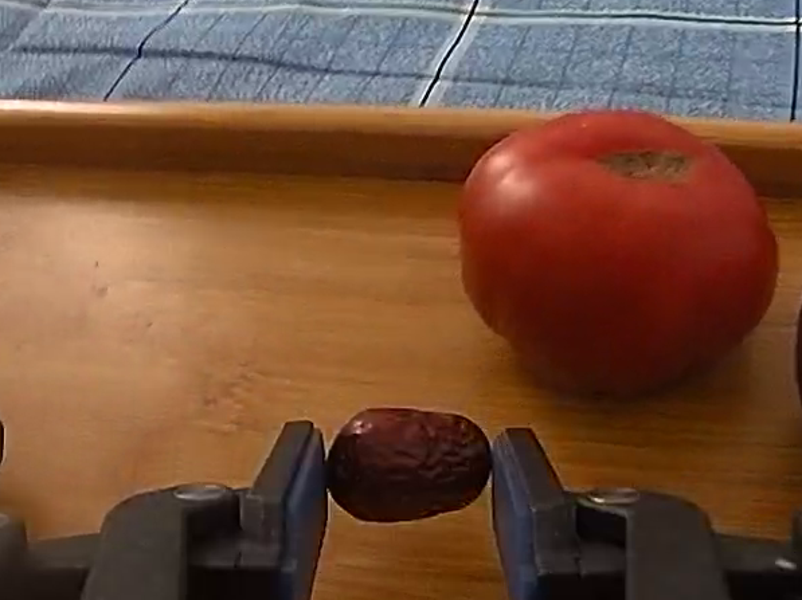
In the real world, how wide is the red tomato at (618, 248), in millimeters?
My estimate is 60 millimeters.
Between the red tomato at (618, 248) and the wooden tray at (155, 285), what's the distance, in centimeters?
Close to 11.6 centimeters.
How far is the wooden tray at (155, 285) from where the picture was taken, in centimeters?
The wooden tray at (155, 285) sits about 24.0 centimeters away.
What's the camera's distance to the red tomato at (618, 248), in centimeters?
Approximately 18.3 centimeters.
